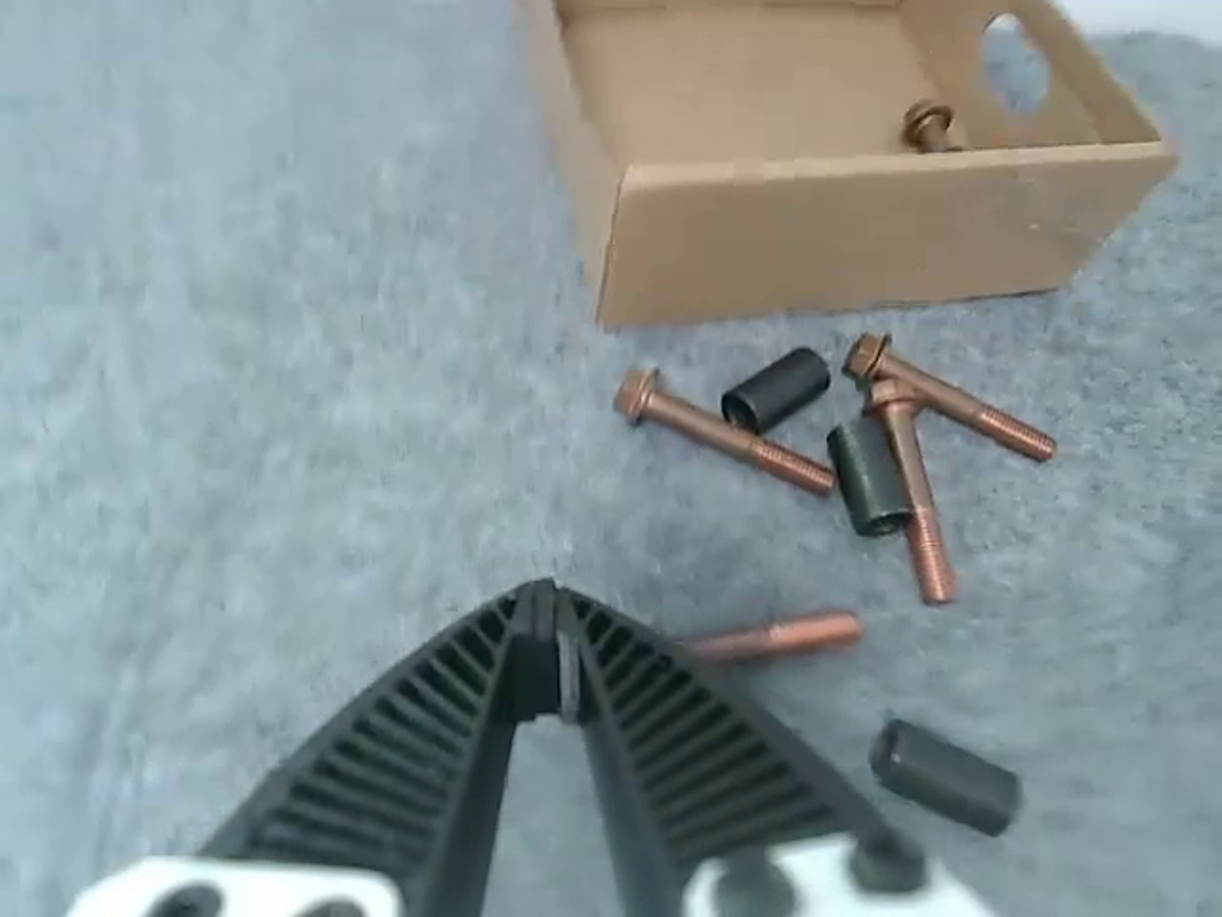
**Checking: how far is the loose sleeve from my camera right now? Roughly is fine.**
The camera sees the loose sleeve at a depth of 22 cm.

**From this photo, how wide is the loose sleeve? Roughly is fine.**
From the image, the width of the loose sleeve is estimated at 2 cm.

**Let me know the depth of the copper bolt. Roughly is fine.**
The range from the camera to the copper bolt is 24 cm.

